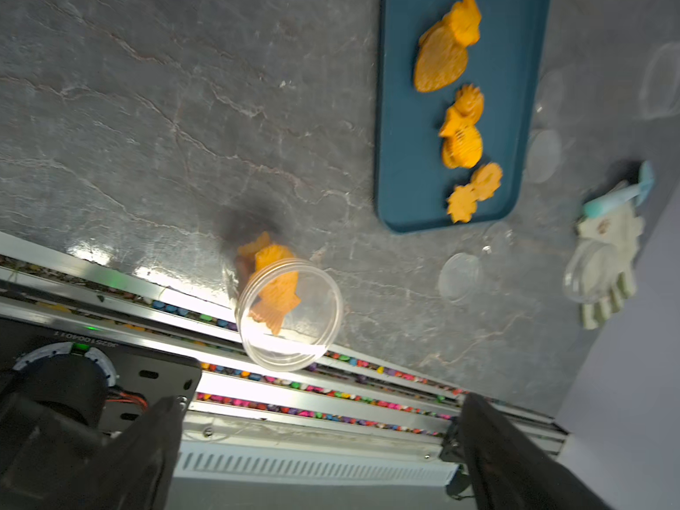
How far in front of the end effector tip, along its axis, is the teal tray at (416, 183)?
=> That'd be 257 millimetres.
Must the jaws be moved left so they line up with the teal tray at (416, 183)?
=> nope
